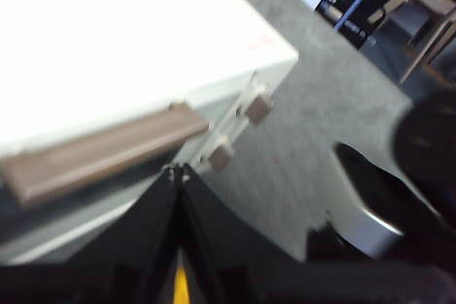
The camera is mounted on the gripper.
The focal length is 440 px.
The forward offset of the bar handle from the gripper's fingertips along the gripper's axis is 11.6 centimetres.
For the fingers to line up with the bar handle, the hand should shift 4.3 centimetres left.
